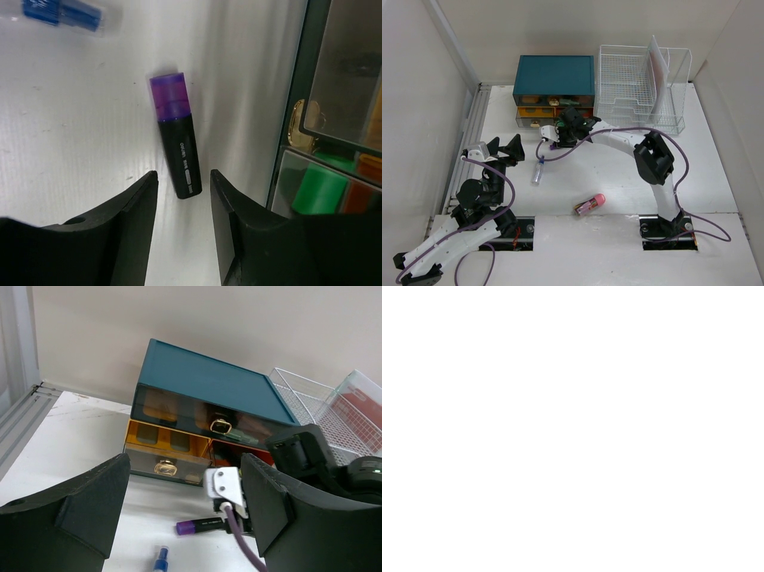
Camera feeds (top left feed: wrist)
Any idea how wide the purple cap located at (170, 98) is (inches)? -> My estimate is 1.0 in.
